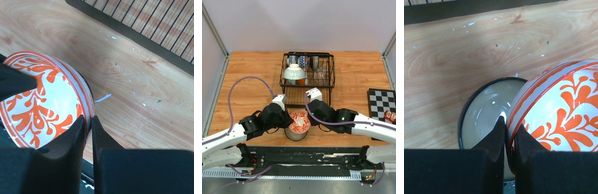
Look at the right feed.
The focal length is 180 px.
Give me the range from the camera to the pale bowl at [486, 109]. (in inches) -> 7.6in.
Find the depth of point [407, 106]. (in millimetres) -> 219mm.
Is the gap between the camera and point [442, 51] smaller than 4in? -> No.
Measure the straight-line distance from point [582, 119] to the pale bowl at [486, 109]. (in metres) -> 0.099m.
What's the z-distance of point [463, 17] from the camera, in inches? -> 9.5in.
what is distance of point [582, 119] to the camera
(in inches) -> 6.3in.
